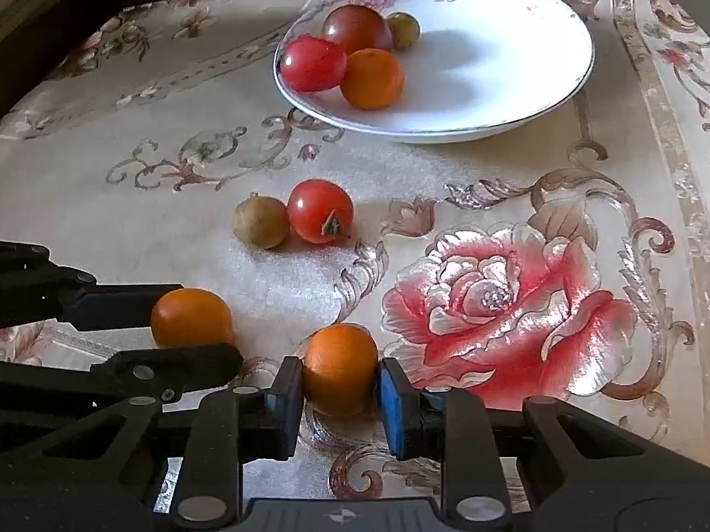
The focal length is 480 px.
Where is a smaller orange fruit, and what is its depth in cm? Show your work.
Location: (340, 366)
Endpoints: (340, 324), (340, 419)
Size in pixels = 419 - 324 = 95 px
Physical size: about 2.9 cm
Depth = focal length * physical size / size in pixels = 480 * 2.9 / 95 = 14.7 cm
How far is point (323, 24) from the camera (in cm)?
28.9
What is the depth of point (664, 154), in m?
0.208
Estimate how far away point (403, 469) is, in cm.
15.4
